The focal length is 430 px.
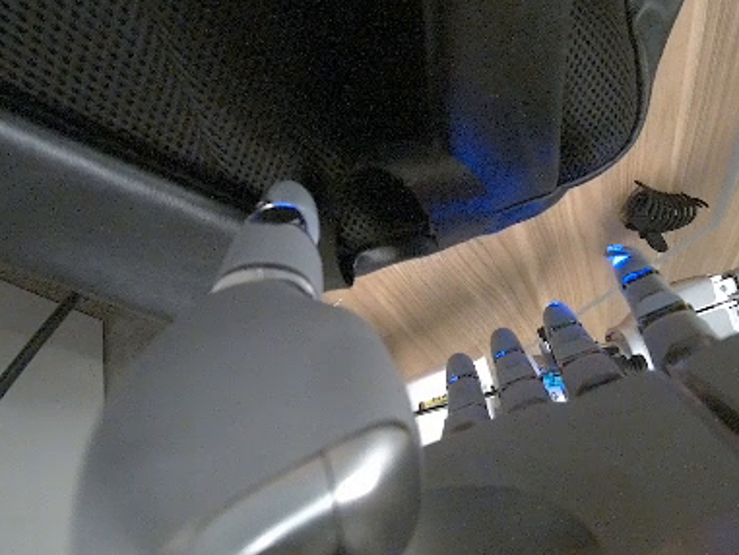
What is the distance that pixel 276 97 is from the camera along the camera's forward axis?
0.532 feet

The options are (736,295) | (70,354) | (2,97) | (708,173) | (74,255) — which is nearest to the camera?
(2,97)

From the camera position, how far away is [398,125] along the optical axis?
6.69 inches

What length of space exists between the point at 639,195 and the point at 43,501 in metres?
1.269

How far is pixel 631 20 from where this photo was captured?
180 mm

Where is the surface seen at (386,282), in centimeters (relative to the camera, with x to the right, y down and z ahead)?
(1.8, 0.4, 37.8)

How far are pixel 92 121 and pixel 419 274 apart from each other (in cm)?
27.0

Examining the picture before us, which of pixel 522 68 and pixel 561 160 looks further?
pixel 561 160

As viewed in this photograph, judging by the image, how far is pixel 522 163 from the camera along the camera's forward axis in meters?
0.168

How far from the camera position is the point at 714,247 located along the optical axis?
576 millimetres

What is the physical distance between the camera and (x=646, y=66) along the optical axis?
0.185 metres

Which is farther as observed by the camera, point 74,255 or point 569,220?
point 569,220

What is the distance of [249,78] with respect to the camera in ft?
0.516

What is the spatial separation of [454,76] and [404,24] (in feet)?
0.095

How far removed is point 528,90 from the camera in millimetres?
149

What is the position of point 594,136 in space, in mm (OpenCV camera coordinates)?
(103, -59, 185)

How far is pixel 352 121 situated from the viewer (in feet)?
0.556

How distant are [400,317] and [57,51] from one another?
321mm

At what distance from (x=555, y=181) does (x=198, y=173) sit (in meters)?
0.142

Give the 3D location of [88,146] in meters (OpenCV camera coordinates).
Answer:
(-0.081, -0.035, 0.147)

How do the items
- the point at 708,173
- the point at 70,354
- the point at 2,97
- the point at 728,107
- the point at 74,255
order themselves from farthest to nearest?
the point at 70,354 > the point at 708,173 > the point at 728,107 > the point at 74,255 > the point at 2,97

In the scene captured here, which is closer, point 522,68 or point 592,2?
point 522,68

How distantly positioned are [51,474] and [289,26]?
1.254 m
